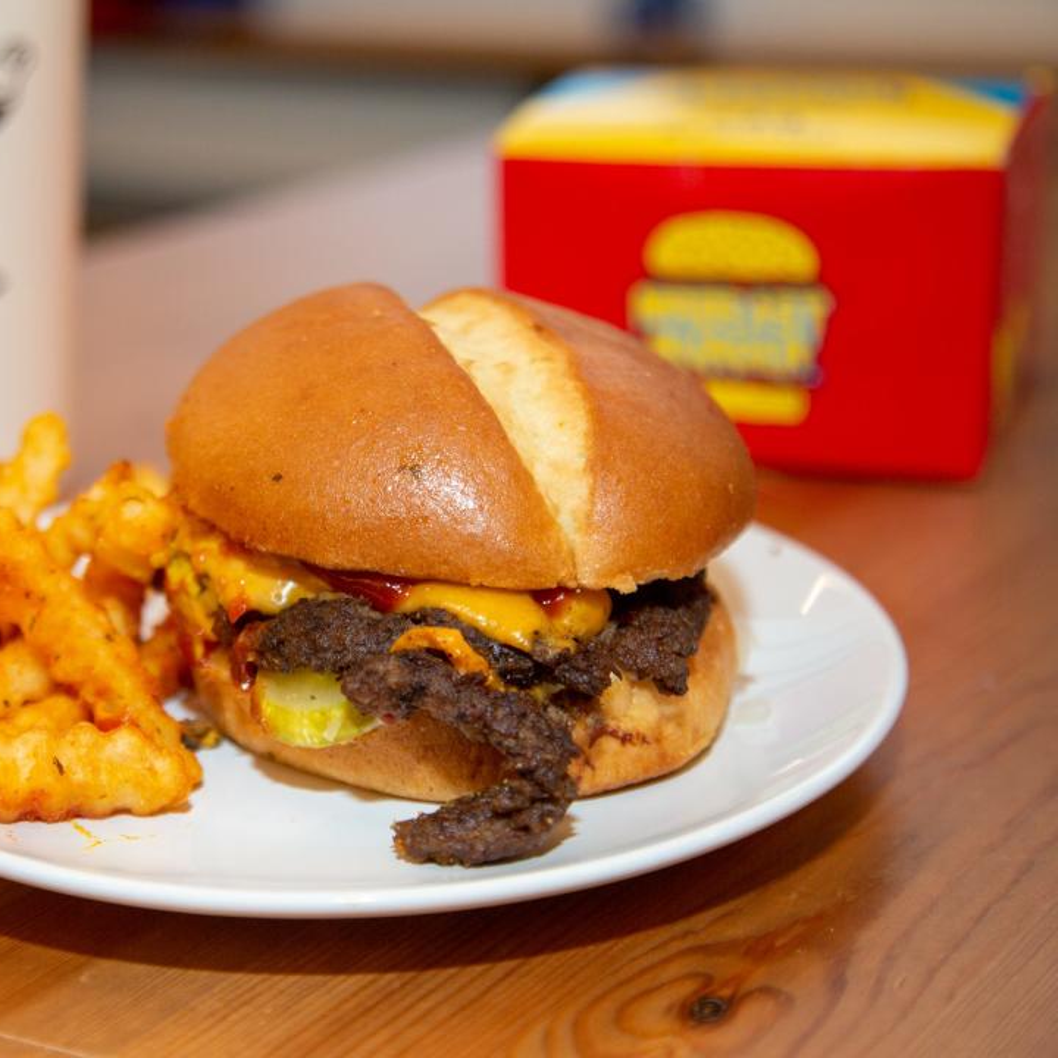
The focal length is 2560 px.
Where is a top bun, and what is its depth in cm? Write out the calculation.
Pixel: (459, 443)
Opposite edges: (172, 416), (750, 478)
Span in the image = √((750 − 172)² + (478 − 416)²) = 581 px
Real span ≈ 11.6 cm
Depth = focal length × real span / span in the image = 2560 × 11.6 / 581 = 51.1 cm
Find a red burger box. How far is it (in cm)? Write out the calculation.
Pixel: (797, 246)
Opposite edges: (501, 153), (1035, 316)
Span in the image = √((1035 − 501)² + (316 − 153)²) = 558 px
Real span ≈ 15.5 cm
Depth = focal length × real span / span in the image = 2560 × 15.5 / 558 = 71.1 cm
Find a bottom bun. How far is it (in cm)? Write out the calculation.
Pixel: (466, 764)
Opposite edges: (237, 742), (722, 720)
Span in the image = √((722 − 237)² + (742 − 720)²) = 485 px
Real span ≈ 9.5 cm
Depth = focal length × real span / span in the image = 2560 × 9.5 / 485 = 50.1 cm
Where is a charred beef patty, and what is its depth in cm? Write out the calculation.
Pixel: (482, 707)
Opposite edges: (244, 654), (685, 689)
Span in the image = √((685 − 244)² + (689 − 654)²) = 442 px
Real span ≈ 8.3 cm
Depth = focal length × real span / span in the image = 2560 × 8.3 / 442 = 48.1 cm
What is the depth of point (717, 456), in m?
0.53
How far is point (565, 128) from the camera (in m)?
0.73
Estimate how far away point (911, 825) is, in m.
0.51
